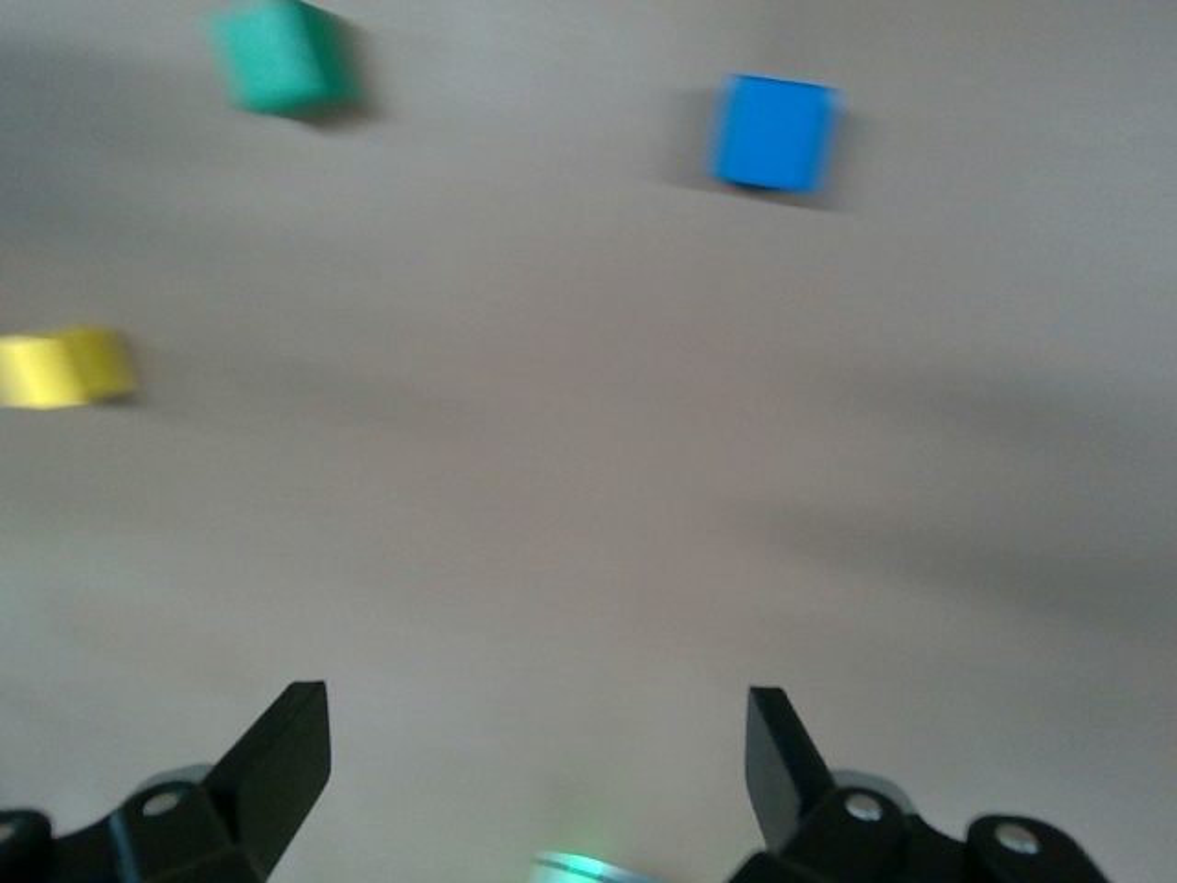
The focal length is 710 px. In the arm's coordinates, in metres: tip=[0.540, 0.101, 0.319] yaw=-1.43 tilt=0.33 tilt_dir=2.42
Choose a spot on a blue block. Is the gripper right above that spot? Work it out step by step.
Blue block: at (775, 133)
Spot straight below the gripper: (697, 381)
Offset right in the picture ≈ 0.039 m
Offset up in the picture ≈ 0.142 m
Picture right, in the arm's axes = (cos(yaw), sin(yaw)) = (cos(-1.43), sin(-1.43)) = (0.140, -0.990)
Picture up, in the arm's axes = (-sin(yaw), cos(yaw)) = (0.990, 0.140)
Move = offset right × picture right + offset up × picture up = 0.039 × (0.140, -0.990) + 0.142 × (0.990, 0.140) = (0.146, -0.019) m
New position = tip + move = (0.540, 0.101) + (0.146, -0.019) = (0.686, 0.082) m
Length of the move = √(0.146² + (-0.019)²) = 0.147 m
Lined up (within 0.02 m)? 0.147 ≥ 0.02, so no
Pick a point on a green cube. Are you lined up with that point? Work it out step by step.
Green cube: at (280, 46)
Spot straight below the gripper: (697, 381)
Offset right in the picture ≈ -0.231 m
Offset up in the picture ≈ 0.194 m
Picture right, in the arm's axes = (cos(yaw), sin(yaw)) = (cos(-1.43), sin(-1.43)) = (0.140, -0.990)
Picture up, in the arm's axes = (-sin(yaw), cos(yaw)) = (0.990, 0.140)
Move = offset right × picture right + offset up × picture up = -0.231 × (0.140, -0.990) + 0.194 × (0.990, 0.140) = (0.160, 0.256) m
New position = tip + move = (0.540, 0.101) + (0.160, 0.256) = (0.700, 0.357) m
Length of the move = √(0.160² + 0.256²) = 0.302 m
Lined up (within 0.02 m)? 0.302 ≥ 0.02, so no
